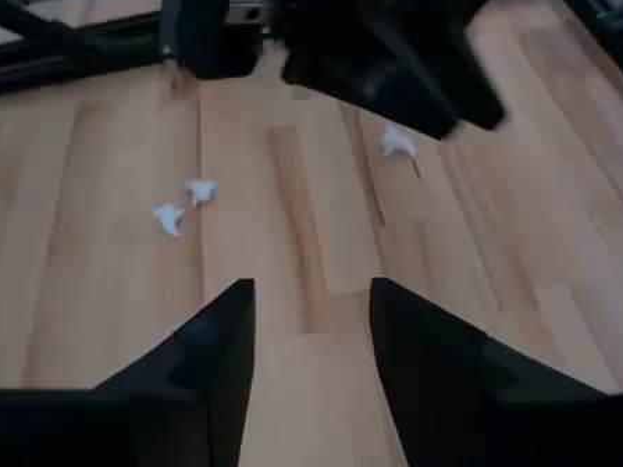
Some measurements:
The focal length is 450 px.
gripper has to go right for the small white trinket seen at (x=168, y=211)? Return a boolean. false
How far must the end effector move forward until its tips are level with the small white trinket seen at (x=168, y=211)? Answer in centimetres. 27.1
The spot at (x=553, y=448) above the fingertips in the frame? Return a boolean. false
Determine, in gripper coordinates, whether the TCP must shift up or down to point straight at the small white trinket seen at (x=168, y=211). down
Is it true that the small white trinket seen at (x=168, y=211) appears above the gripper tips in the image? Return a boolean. true
